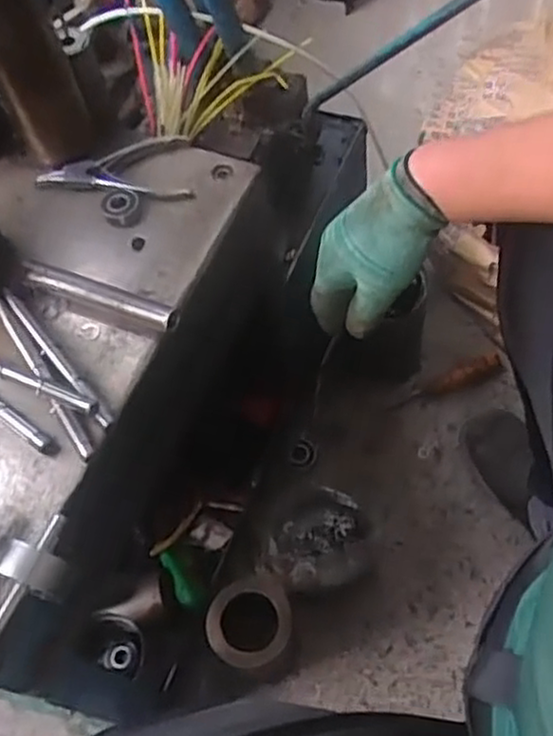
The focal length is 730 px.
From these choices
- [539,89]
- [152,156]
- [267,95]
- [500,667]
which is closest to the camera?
[500,667]

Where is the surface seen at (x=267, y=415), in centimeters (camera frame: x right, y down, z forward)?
(-1.1, 6.3, 96.3)

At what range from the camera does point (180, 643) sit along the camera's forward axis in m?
0.88

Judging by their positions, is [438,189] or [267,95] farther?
[267,95]

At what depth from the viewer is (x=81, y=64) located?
0.66 meters

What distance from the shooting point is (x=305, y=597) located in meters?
0.86

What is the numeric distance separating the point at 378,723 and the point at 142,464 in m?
0.52

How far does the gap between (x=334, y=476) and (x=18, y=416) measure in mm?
503

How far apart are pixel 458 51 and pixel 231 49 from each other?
780 mm

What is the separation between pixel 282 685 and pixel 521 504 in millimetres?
369

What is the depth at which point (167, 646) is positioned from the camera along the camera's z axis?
87.2 cm

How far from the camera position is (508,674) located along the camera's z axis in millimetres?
423

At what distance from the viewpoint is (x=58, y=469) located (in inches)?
20.49

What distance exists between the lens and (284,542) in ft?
3.02

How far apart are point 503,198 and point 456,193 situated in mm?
33

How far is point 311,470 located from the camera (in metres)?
0.95

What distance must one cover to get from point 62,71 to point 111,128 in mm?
72

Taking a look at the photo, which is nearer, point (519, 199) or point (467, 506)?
point (519, 199)

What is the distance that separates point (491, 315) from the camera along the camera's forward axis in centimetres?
102.4

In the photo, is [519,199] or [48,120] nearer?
[519,199]

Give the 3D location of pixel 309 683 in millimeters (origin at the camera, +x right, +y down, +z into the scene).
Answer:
(39, 364, 835)

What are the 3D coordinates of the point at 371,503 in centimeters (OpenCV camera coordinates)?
(12.4, 17.6, 94.0)

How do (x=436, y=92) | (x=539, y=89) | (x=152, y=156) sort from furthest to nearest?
(x=436, y=92), (x=539, y=89), (x=152, y=156)
